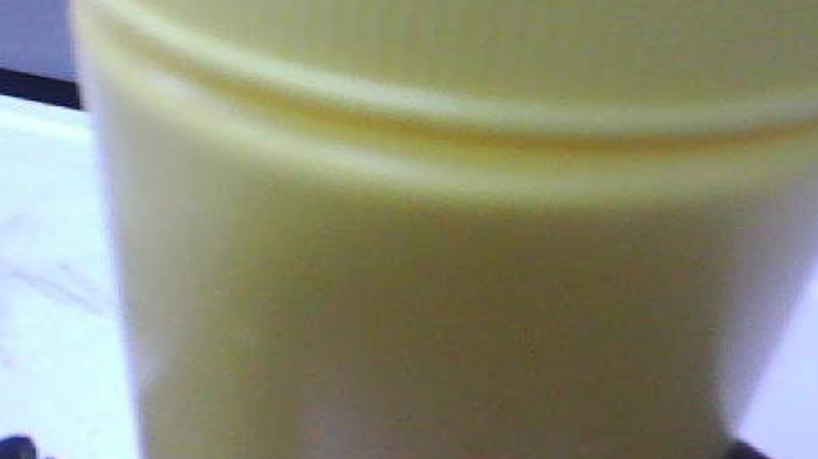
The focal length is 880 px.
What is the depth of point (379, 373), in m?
0.07
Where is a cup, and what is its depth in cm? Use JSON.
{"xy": [485, 130], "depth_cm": 7.4}
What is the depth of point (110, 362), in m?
0.24
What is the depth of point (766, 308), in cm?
9.1
